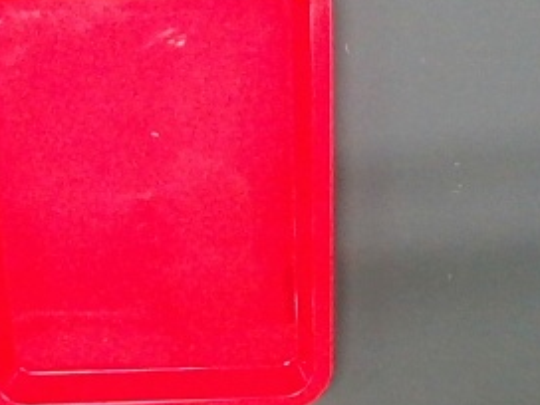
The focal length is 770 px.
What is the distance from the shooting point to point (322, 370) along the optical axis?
58.5 centimetres

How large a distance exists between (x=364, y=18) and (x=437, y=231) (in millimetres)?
165

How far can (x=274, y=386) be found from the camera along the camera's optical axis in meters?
0.589

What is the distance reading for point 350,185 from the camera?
1.839 feet

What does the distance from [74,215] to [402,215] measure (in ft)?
0.783

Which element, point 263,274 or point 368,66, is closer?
point 368,66

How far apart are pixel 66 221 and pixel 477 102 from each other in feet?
1.002

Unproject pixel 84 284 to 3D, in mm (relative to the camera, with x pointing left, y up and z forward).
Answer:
(139, -61, 568)

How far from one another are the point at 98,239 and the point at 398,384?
0.258m

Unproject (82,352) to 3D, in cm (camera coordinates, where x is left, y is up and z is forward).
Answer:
(14.4, -11.5, 58.4)

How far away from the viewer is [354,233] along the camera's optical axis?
571mm

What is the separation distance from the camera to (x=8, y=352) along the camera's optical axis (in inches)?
22.62

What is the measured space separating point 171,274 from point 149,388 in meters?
0.092

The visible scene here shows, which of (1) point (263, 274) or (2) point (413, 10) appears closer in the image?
(2) point (413, 10)

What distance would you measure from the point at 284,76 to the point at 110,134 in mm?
129

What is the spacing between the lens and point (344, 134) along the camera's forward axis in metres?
0.549

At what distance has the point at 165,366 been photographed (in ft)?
1.942

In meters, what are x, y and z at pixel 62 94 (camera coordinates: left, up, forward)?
(0.145, 0.075, 0.527)

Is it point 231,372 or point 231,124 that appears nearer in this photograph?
point 231,124

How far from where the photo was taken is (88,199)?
0.550 m

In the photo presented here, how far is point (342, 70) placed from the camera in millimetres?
536
